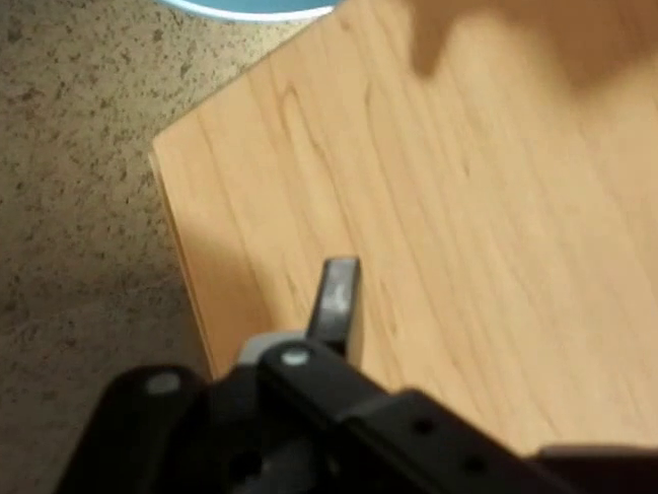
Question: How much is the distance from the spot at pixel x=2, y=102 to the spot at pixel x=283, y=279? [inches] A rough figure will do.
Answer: 20in

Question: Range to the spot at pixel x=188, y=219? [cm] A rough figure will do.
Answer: 29cm

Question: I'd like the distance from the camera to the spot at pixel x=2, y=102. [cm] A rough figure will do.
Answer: 67cm

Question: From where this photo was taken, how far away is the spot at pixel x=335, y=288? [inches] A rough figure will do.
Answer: 6in

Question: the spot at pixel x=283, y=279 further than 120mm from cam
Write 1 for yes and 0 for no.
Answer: 1

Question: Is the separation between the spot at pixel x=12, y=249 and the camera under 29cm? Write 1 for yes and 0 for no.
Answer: 0

